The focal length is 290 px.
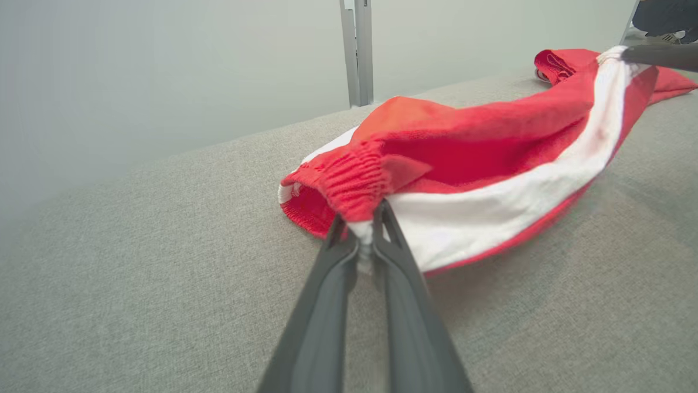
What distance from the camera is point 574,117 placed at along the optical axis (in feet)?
0.59

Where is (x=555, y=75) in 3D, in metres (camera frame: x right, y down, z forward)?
(0.319, -0.187, 0.429)

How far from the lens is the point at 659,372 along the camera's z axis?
6.49 inches

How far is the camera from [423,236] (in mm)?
114

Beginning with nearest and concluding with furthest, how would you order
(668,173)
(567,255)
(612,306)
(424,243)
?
(424,243) → (612,306) → (567,255) → (668,173)

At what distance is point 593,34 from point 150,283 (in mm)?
1454

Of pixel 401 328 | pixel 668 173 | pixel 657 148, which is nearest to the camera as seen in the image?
pixel 401 328

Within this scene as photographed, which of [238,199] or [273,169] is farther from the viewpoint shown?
[273,169]

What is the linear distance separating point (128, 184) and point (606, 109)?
0.47 meters

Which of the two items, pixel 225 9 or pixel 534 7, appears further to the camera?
pixel 534 7

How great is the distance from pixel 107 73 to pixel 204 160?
37.4cm

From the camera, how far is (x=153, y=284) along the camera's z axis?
225 mm

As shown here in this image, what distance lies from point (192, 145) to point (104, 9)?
0.29 metres

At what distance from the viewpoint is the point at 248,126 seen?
2.304 feet

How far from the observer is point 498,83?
1.628 ft

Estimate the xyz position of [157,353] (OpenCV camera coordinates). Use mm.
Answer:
(-125, 103, 185)

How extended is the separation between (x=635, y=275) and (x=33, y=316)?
0.47 m

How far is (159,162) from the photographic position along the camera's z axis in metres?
0.38

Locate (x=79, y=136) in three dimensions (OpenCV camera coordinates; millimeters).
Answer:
(-555, -124, 573)

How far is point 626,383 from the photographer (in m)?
0.16

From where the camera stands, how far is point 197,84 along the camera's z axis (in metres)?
0.61

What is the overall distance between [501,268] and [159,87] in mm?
686

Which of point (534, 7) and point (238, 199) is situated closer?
point (238, 199)
